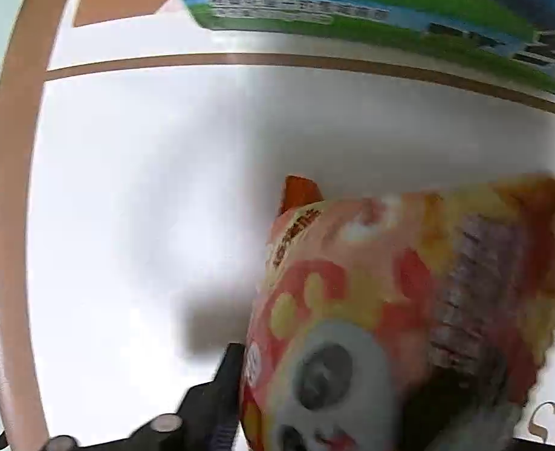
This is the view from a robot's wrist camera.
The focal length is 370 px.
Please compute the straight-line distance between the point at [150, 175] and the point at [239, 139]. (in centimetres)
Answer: approx. 3.2 centimetres
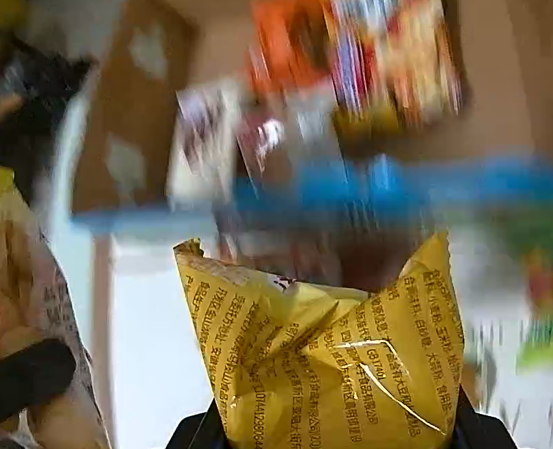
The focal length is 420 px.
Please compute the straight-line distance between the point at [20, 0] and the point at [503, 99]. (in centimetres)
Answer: approx. 350.1 centimetres
